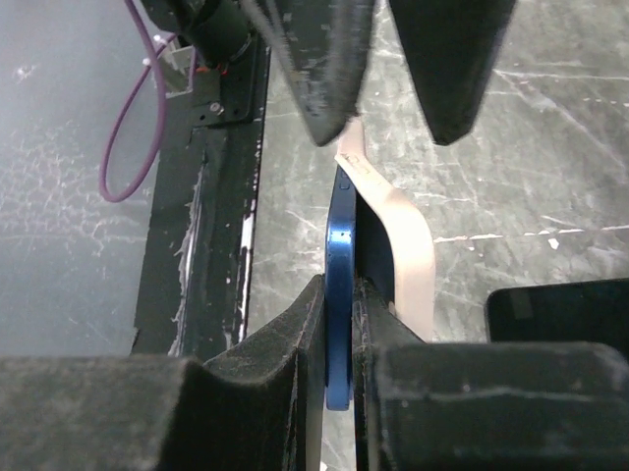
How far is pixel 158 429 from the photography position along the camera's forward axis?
0.035 m

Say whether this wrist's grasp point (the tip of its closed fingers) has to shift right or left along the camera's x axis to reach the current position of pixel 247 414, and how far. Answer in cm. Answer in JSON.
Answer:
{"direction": "left", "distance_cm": 1.8}

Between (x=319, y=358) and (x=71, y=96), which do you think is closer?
(x=319, y=358)

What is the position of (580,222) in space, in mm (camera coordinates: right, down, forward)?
(199, -10, 298)

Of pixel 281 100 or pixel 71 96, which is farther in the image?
pixel 71 96

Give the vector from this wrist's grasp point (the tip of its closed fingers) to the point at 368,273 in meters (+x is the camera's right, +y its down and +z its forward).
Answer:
(0.009, -0.004, 0.005)

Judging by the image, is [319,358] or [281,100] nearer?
[319,358]

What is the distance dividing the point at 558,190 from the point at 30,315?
0.526m

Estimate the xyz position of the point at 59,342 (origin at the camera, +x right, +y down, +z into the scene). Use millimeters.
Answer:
(-252, 107, 452)

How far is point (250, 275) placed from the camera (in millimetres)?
394

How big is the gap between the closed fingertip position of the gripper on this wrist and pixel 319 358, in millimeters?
35

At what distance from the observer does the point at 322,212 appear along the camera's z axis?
15.11 inches

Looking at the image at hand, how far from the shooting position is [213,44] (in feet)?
1.445

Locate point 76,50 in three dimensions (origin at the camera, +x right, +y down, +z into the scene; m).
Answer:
(-0.311, -0.244, 0.591)

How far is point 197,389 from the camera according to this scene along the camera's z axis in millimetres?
41

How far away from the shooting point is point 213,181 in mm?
439

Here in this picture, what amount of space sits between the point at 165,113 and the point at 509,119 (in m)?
0.360

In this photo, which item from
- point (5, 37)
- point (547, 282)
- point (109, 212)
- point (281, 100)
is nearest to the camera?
point (547, 282)

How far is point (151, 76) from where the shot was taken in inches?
20.40

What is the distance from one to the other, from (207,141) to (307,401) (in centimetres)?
40.3

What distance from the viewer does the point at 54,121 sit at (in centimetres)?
56.4

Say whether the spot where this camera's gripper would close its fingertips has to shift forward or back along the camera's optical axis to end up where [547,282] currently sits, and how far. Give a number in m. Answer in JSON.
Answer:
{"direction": "forward", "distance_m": 0.147}

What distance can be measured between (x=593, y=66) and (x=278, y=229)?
0.303 m

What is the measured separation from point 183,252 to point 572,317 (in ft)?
1.113

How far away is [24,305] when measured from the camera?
0.487 metres

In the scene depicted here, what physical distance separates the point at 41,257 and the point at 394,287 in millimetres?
500

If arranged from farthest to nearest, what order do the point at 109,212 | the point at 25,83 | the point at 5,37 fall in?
the point at 5,37 → the point at 25,83 → the point at 109,212
